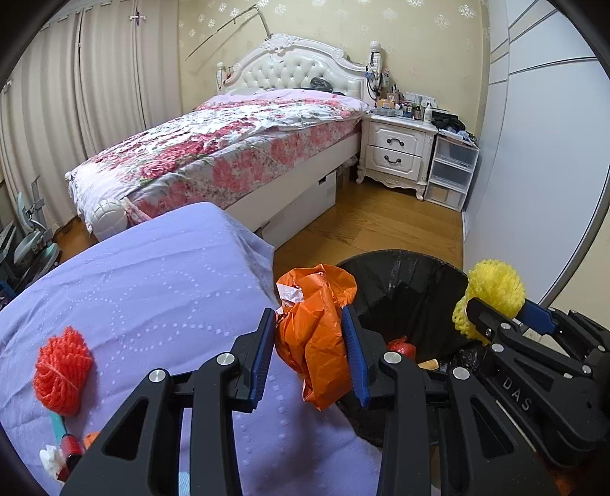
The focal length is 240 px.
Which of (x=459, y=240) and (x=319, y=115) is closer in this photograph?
(x=319, y=115)

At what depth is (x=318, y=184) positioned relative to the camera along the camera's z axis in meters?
1.242

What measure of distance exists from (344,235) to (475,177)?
108.5 centimetres

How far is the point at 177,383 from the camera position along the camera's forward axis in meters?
0.063

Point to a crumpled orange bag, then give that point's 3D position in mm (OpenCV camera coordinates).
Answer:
[317,327], at (4, 32, 100)

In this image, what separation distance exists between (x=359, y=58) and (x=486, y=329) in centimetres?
214.0

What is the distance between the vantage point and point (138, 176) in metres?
0.450

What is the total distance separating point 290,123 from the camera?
88.3 centimetres

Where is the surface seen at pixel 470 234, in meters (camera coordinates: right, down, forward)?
(0.893, -0.122, 1.064)

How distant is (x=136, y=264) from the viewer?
21.2 centimetres

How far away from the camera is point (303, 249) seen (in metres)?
1.173

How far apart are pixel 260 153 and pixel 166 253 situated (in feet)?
2.089

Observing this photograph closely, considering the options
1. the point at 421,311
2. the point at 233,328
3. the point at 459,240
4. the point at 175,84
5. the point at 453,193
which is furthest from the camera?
the point at 175,84

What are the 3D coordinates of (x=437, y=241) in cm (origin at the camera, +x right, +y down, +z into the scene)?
(74.8, -8.4, 121.0)

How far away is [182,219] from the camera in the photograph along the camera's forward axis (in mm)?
277

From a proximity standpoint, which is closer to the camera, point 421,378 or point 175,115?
point 421,378

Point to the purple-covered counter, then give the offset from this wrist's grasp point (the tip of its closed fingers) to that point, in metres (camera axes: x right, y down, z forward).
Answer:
(133,290), offset (-0.174, 0.000, 0.054)

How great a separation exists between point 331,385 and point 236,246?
0.177m

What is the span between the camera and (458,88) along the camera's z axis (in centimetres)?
117.9
